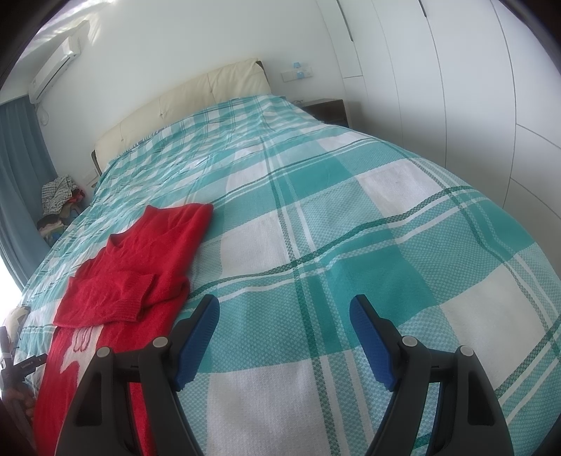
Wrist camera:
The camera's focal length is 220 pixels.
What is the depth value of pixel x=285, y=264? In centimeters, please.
19.6 cm
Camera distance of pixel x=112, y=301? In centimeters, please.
21.2 cm
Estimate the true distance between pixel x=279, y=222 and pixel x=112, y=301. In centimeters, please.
24.6 cm
